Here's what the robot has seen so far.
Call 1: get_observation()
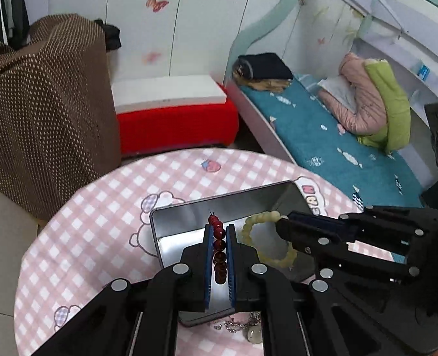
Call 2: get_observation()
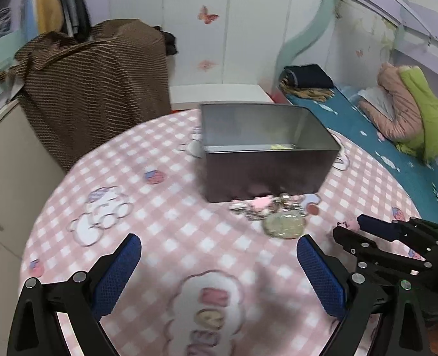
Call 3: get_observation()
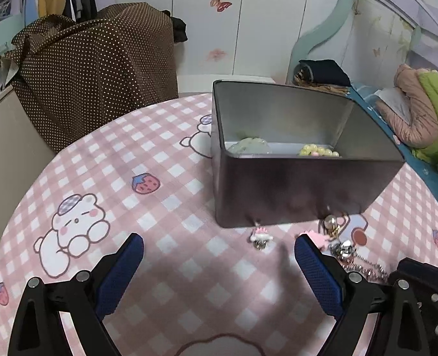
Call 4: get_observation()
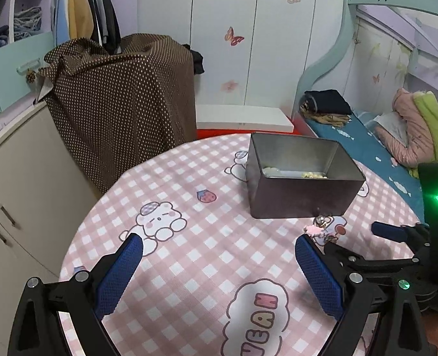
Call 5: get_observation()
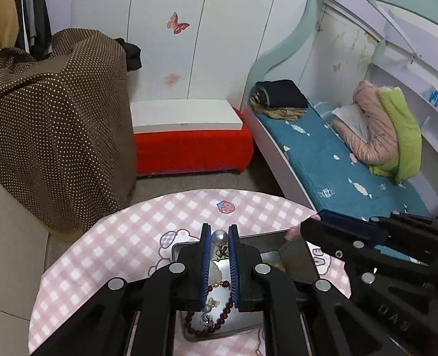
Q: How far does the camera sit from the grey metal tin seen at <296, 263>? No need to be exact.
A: Approximately 209 millimetres.
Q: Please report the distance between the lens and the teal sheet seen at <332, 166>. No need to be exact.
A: Approximately 904 millimetres.
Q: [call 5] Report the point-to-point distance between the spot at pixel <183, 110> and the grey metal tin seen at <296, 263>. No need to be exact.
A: Approximately 1041 millimetres.
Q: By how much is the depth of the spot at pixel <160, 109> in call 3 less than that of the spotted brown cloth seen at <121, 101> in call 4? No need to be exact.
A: 311 millimetres.
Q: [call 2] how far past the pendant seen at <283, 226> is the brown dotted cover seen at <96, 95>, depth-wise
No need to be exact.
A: Approximately 307 millimetres.
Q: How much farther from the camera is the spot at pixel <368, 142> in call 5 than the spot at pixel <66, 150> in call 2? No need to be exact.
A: 309 millimetres.
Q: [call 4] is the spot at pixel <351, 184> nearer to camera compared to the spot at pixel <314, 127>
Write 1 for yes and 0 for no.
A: 1
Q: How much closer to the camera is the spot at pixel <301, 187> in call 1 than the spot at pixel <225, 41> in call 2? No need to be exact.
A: 770 millimetres.
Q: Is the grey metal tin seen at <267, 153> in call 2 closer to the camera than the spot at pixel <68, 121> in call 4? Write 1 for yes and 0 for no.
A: 1
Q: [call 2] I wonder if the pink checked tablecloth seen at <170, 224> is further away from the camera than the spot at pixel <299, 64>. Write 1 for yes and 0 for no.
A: 0
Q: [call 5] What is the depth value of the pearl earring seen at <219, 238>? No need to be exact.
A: Approximately 125 millimetres.
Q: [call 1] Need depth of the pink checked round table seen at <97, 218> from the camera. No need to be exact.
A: Approximately 197 millimetres.
